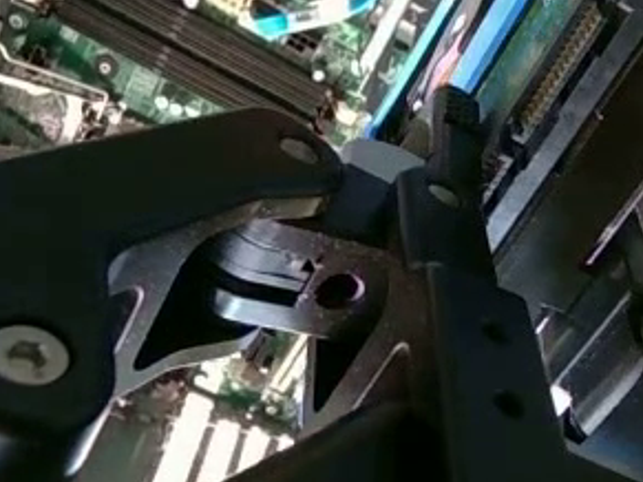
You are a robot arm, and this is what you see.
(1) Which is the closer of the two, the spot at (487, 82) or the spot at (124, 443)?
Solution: the spot at (487, 82)
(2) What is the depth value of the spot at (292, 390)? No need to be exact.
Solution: 21 inches
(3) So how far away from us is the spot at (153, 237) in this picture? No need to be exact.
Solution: 4 inches
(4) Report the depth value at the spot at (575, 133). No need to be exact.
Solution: 5 inches
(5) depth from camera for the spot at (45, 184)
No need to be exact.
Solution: 4 inches
